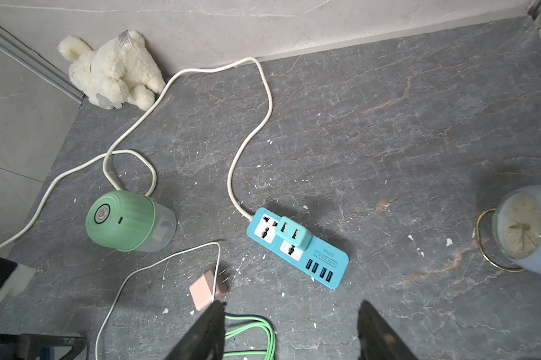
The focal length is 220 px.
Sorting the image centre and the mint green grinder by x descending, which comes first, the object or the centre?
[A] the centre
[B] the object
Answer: A
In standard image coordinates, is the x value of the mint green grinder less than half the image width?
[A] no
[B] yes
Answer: B
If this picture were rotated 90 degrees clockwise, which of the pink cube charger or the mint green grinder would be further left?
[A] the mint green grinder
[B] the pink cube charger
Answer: B
